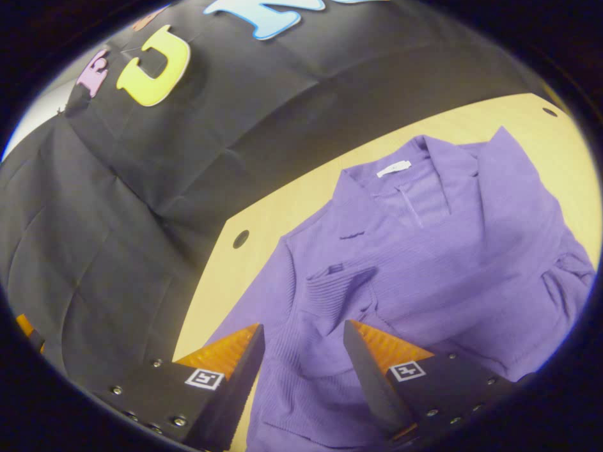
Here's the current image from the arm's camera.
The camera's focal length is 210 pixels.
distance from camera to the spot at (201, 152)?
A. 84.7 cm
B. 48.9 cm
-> B. 48.9 cm
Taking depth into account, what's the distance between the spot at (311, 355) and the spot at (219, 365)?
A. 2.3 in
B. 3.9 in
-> B. 3.9 in
